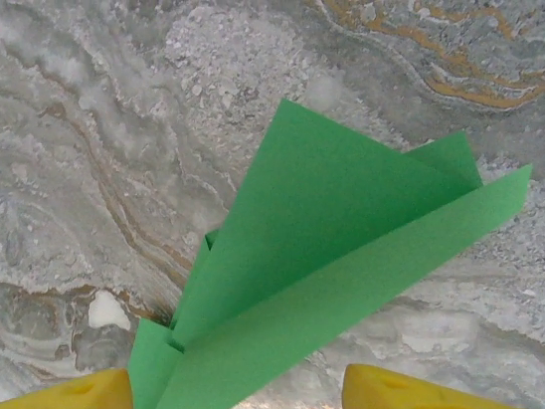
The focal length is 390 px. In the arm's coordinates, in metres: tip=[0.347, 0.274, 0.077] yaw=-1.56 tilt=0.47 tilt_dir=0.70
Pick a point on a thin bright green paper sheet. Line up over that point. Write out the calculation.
Thin bright green paper sheet: pixel (339, 219)
Where the gripper would land: (285, 318)
Error right in the picture: about 0.021 m
Error up in the picture: about 0.039 m
Picture right, in the arm's axes = (cos(yaw), sin(yaw)) = (cos(-1.56), sin(-1.56)) = (0.011, -1.000)
Picture up, in the arm's axes = (-sin(yaw), cos(yaw)) = (1.000, 0.011)
Move = error right * picture right + error up * picture up = 0.021 * (0.011, -1.000) + 0.039 * (1.000, 0.011) = (0.039, -0.021) m
New position = tip + move = (0.347, 0.274) + (0.039, -0.021) = (0.386, 0.253) m
Distance to move = sqrt(0.039^2 + (-0.021)^2) = 0.044 m
Lined up already (within 0.02 m)? 0.044 >= 0.02, so no
